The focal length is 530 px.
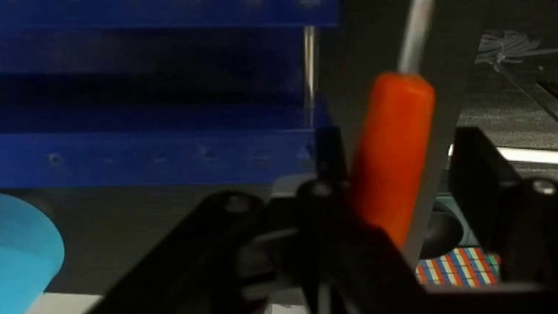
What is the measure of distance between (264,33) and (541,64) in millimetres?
1158

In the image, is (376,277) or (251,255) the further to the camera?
(251,255)

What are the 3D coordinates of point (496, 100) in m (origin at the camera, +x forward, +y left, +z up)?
(1.277, -0.538, 0.139)

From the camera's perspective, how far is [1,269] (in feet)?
1.019

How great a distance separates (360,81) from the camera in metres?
0.315

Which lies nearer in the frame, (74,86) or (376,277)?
(376,277)

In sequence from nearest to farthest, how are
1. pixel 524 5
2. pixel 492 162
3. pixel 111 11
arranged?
pixel 492 162, pixel 111 11, pixel 524 5

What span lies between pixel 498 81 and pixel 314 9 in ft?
3.838

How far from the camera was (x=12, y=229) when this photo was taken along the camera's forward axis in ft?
1.082

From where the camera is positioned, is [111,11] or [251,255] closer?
[251,255]

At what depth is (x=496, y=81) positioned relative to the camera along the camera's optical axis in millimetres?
1254

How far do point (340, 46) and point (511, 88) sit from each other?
1.098 metres

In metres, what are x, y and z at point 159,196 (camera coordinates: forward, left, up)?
(0.347, 0.076, -0.025)

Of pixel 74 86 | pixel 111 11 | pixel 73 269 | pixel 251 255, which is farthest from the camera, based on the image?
pixel 73 269

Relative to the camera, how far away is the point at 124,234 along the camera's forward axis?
0.359 meters

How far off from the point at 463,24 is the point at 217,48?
0.143 metres

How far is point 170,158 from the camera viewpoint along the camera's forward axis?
23.9 centimetres

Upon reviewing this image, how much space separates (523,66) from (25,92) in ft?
3.943

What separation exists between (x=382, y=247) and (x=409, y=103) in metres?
0.067

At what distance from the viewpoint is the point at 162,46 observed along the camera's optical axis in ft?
0.984

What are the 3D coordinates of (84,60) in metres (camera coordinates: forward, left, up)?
(0.304, 0.108, 0.054)

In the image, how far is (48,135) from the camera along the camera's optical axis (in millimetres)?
233

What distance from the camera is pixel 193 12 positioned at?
0.708 feet
